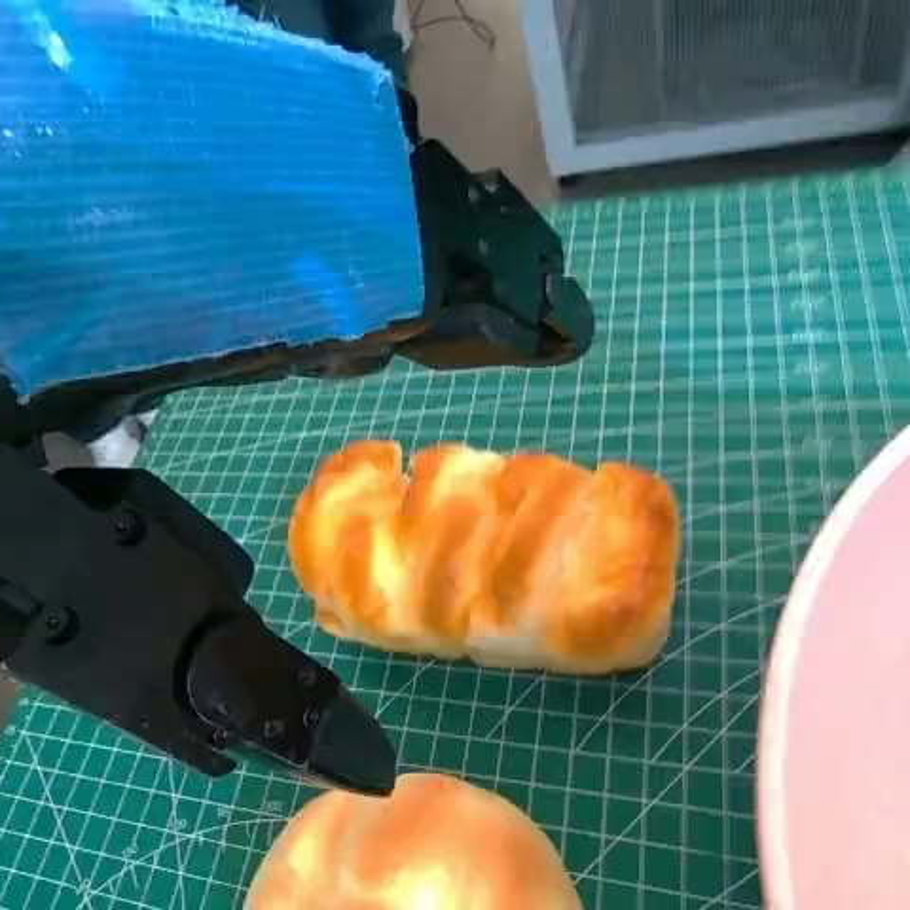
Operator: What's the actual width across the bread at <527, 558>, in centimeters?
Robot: 5.8 cm.
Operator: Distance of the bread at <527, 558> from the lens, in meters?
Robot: 0.189 m.
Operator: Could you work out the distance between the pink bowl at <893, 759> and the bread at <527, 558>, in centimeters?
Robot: 8.7 cm.
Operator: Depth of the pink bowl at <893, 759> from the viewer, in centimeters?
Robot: 14.8 cm.
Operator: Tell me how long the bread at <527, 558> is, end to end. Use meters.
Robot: 0.107 m.
